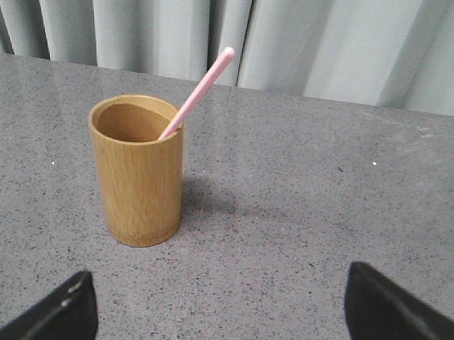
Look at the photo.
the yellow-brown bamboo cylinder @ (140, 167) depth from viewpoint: 33 cm
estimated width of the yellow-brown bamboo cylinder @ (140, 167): 7 cm
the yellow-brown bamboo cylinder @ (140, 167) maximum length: 15 cm
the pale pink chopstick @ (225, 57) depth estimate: 27 cm
